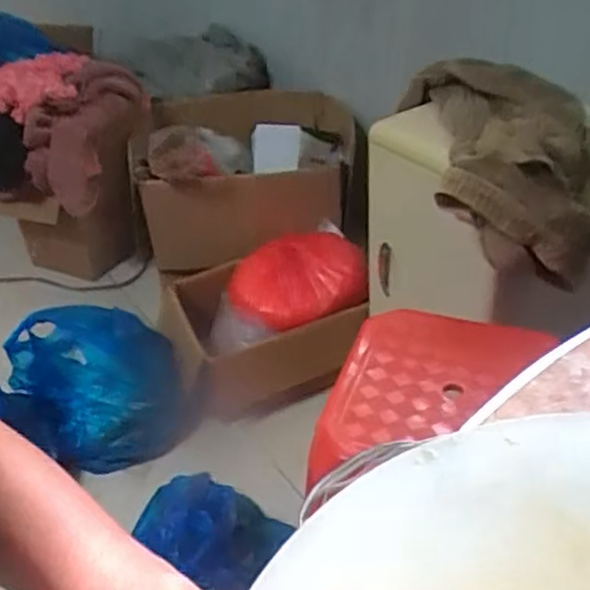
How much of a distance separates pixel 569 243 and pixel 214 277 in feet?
2.62

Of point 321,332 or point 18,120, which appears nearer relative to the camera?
point 321,332

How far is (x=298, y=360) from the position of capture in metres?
1.38

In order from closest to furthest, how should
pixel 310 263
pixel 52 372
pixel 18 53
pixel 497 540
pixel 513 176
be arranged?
pixel 497 540 < pixel 513 176 < pixel 52 372 < pixel 310 263 < pixel 18 53

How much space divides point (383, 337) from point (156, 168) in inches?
29.68

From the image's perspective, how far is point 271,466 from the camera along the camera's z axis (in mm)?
1484

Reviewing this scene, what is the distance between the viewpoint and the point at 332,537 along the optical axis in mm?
360

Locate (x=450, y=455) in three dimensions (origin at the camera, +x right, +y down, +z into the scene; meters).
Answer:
(0.089, 0.091, 0.392)

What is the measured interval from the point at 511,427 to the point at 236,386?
1054 millimetres

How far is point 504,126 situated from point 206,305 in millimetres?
846

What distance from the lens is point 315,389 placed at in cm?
141.9

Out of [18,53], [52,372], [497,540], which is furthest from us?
[18,53]

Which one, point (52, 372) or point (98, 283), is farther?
point (98, 283)

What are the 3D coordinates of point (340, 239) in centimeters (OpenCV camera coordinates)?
(9.7, -11.8, 144.8)

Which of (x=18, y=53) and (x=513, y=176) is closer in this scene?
(x=513, y=176)

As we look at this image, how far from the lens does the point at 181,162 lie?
143.5 cm

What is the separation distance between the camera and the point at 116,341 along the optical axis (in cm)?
132.6

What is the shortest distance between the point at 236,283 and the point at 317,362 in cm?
22.9

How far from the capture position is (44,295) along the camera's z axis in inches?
69.80

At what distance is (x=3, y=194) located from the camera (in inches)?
64.24

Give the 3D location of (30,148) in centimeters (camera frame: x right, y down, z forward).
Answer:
(-58.7, -32.4, 151.5)

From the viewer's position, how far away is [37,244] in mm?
1762

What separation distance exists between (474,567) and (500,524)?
0.03 m
